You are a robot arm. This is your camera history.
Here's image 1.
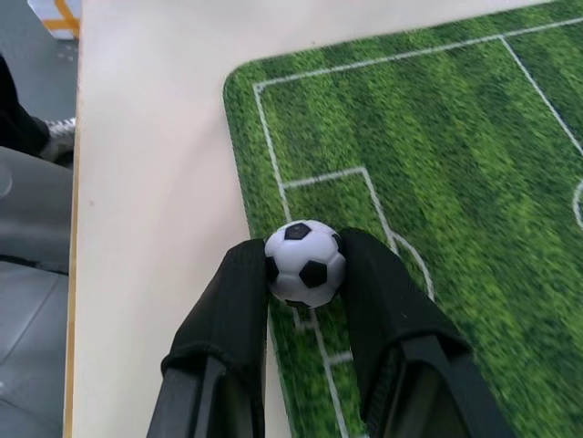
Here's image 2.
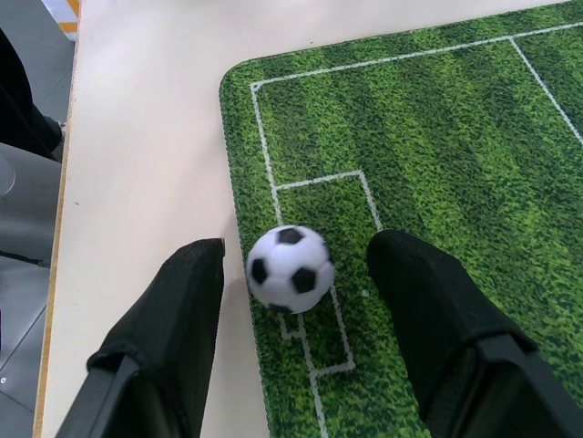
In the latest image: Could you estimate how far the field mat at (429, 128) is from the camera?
0.128 meters
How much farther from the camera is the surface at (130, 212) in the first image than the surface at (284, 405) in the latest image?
0.032 meters
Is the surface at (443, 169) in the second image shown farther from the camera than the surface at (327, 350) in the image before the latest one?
Yes
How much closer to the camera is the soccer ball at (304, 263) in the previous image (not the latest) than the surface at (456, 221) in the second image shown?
0.027 meters
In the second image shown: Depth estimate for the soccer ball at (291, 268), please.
0.086 meters
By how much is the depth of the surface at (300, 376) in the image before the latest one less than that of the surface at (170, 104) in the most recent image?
0.043 meters
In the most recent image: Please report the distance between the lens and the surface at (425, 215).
0.113 meters
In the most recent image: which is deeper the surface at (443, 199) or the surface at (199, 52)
The surface at (199, 52)
